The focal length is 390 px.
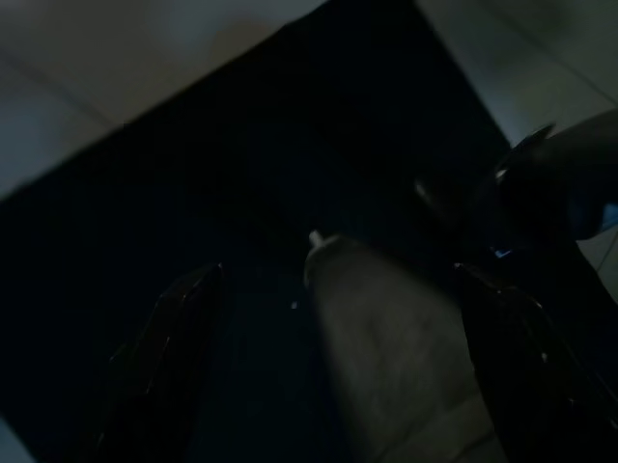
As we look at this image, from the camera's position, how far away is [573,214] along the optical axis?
240 millimetres

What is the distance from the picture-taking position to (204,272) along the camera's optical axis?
0.315 feet

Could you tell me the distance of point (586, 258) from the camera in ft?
2.41

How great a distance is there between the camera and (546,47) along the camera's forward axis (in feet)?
2.68

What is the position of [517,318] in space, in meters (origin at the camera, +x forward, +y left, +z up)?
(0.075, -0.040, -0.017)

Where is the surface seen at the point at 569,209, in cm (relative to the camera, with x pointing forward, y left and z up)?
(24.0, -16.1, 1.5)

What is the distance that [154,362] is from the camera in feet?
0.22

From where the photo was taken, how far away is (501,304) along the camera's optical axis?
8.0cm

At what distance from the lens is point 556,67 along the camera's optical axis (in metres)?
0.82

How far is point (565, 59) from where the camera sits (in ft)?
2.70

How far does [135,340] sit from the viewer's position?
72mm
